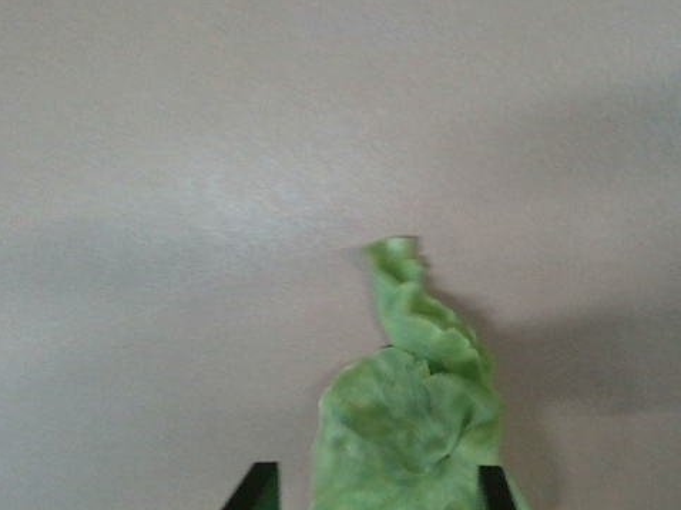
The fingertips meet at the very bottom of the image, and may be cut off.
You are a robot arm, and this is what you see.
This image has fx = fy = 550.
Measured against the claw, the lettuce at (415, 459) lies right.
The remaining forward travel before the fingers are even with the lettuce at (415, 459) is 0.065 m.
